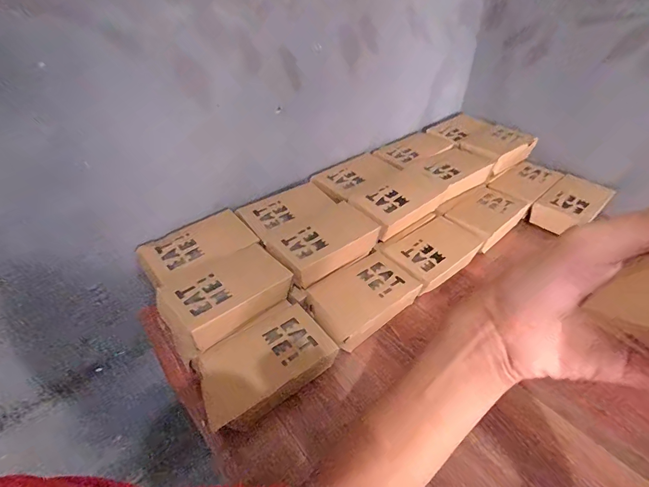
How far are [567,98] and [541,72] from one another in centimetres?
7.2

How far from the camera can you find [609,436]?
0.398 metres

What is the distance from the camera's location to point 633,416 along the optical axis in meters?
0.417

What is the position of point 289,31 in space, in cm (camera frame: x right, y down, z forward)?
(-5.0, -30.1, 51.1)

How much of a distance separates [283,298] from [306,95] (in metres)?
0.357

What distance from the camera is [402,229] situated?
0.589 meters

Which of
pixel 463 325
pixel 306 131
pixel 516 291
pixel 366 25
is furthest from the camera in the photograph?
pixel 306 131

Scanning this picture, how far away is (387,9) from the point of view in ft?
1.922

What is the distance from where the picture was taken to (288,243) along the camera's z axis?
50.5 cm

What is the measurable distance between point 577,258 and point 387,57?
0.596 meters

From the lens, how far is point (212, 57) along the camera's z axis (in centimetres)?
45.9

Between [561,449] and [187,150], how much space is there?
2.061ft

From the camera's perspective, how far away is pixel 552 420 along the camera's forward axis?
417mm

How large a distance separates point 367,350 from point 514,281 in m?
0.339

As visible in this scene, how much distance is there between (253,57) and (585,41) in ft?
1.971

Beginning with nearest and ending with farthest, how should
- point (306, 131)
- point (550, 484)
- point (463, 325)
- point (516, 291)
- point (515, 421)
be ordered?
point (516, 291) < point (463, 325) < point (550, 484) < point (515, 421) < point (306, 131)

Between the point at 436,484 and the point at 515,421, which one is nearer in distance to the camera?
the point at 436,484

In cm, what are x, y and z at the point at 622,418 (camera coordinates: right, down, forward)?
(34.5, 20.2, 41.4)

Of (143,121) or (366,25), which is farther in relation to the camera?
(366,25)

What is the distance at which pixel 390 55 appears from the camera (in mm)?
656

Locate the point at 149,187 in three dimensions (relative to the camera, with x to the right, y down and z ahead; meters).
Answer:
(-0.279, -0.089, 0.572)

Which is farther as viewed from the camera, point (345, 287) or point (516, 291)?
point (345, 287)

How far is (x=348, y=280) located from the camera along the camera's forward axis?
522mm
